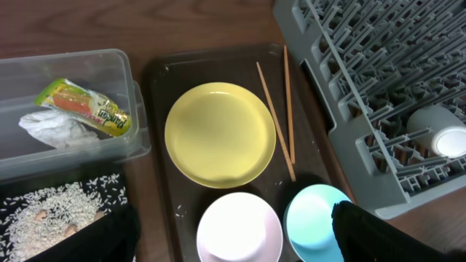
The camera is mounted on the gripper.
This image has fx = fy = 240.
Before I pick it up, is the pale yellow plate wider than 8.9 centimetres? (yes/no)
Yes
What's the spatial distance between the pale yellow plate @ (219, 126) and the green-and-orange snack wrapper @ (65, 97)?
That's roughly 23.5 centimetres.
